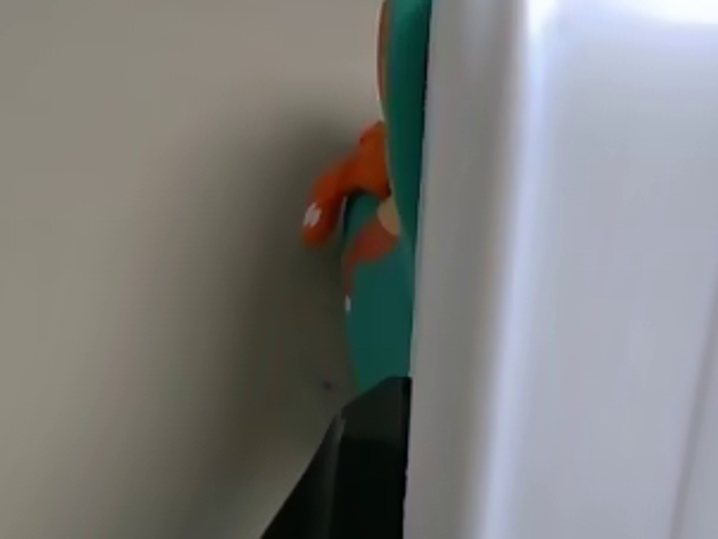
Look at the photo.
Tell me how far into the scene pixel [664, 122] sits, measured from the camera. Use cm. Estimated at 5.7 centimeters.
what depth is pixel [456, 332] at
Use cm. I'd estimate 6.2 centimeters.
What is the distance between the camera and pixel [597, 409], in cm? Pixel [597, 409] sits about 6.2 centimeters away.
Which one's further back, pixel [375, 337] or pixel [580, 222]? Farther: pixel [375, 337]
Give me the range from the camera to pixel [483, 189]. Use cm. Depth: 5.9 centimeters.
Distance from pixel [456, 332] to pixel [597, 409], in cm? Straight line: 1.1 centimeters.
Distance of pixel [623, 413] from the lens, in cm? Somewhere near 6.2 centimeters.
